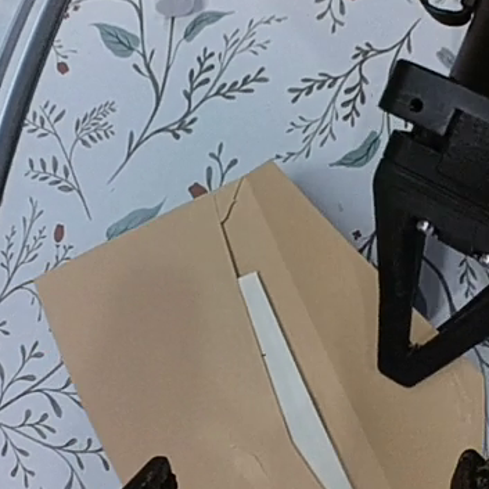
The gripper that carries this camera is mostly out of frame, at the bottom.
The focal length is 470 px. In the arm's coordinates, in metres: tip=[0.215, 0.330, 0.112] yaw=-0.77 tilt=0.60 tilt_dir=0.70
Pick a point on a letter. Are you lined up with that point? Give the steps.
Letter: pixel (298, 413)
Spot straight below the gripper: (295, 401)
Error right in the image: about 0.001 m
Error up in the image: about -0.006 m
Image right, in the arm's axes = (cos(yaw), sin(yaw)) = (cos(-0.77), sin(-0.77)) = (0.718, -0.696)
Image up, in the arm's axes = (-sin(yaw), cos(yaw)) = (0.696, 0.718)
Move = error right * image right + error up * image up = 0.001 * (0.718, -0.696) + (-0.006) * (0.696, 0.718) = (-0.003, -0.005) m
Goal = tip + move = (0.215, 0.330) + (-0.003, -0.005) = (0.212, 0.325) m
Distance to move = sqrt((-0.003)^2 + (-0.005)^2) = 0.006 m
Lined up (within 0.02 m)? 0.006 < 0.02, so yes
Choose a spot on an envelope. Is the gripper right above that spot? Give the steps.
Envelope: pixel (159, 365)
Spot straight below the gripper: (295, 401)
Error right in the image: about -0.056 m
Error up in the image: about 0.015 m
Image right, in the arm's axes = (cos(yaw), sin(yaw)) = (cos(-0.77), sin(-0.77)) = (0.718, -0.696)
Image up, in the arm's axes = (-sin(yaw), cos(yaw)) = (0.696, 0.718)
Move = error right * image right + error up * image up = -0.056 * (0.718, -0.696) + 0.015 * (0.696, 0.718) = (-0.030, 0.050) m
Goal = tip + move = (0.215, 0.330) + (-0.030, 0.050) = (0.185, 0.380) m
Distance to move = sqrt((-0.030)^2 + 0.050^2) = 0.058 m
Lined up (within 0.02 m)? 0.058 >= 0.02, so no
